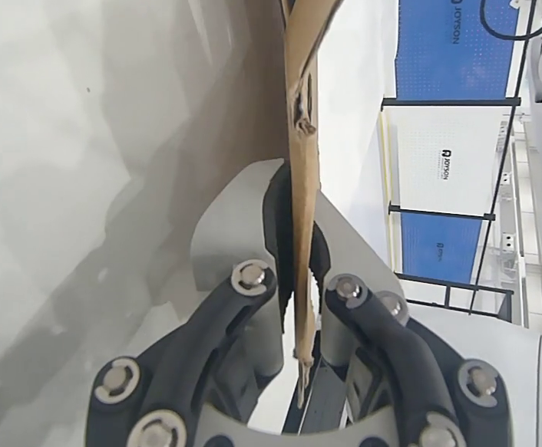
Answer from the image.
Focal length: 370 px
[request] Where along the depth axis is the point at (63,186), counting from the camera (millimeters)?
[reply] 85
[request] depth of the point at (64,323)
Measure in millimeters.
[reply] 91
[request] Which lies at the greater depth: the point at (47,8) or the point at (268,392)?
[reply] point at (268,392)
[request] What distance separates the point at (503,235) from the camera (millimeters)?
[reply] 4706
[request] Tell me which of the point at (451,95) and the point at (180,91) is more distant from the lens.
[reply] point at (451,95)
